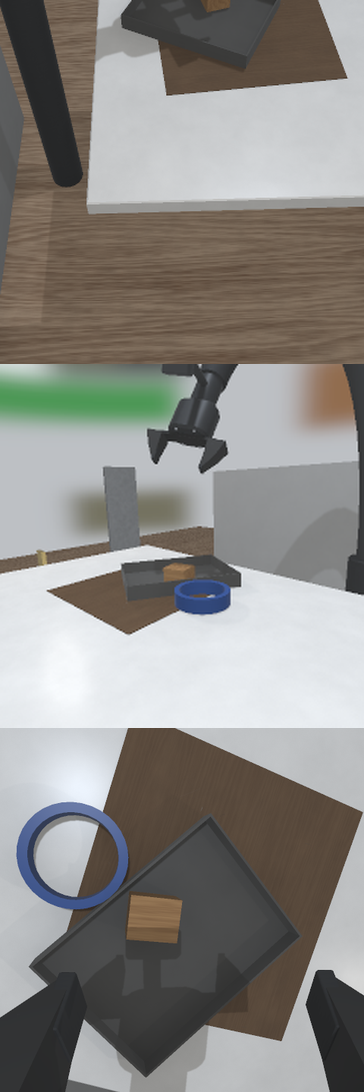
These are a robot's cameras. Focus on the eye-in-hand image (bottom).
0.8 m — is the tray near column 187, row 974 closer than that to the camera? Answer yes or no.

yes

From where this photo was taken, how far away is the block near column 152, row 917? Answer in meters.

Its depth is about 0.313 m.

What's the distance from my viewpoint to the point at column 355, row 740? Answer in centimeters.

36.9 cm.

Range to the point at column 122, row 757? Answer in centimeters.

Roughly 32.7 cm.

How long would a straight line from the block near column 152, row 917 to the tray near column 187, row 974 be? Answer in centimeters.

Around 8.7 cm.

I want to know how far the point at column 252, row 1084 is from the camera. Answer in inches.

16.0 in or so.

